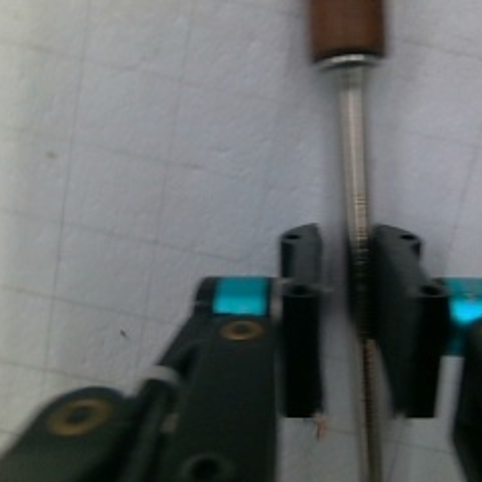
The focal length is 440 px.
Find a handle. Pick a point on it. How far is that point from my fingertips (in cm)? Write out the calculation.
Where the fingertips would meet: at (342, 269), depth ≈ 11.4 cm
Handle: at (348, 21), depth ≈ 8.5 cm
Forward = object depth - fingertip depth = 8.5 - 11.4 = -2.9 cm
Right of the fingertips ≈ -0.1 cm
Down from the fingertips ≈ -5.1 cm
Total distance = √(forward² + right² + down²) = √((-2.9)² + (-0.1)² + (-5.1)²) = 5.9 cm
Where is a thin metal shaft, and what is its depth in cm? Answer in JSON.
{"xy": [350, 73], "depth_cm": 9.4}
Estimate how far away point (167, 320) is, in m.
0.111
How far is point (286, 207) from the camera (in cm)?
10.6
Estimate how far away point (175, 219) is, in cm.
10.7
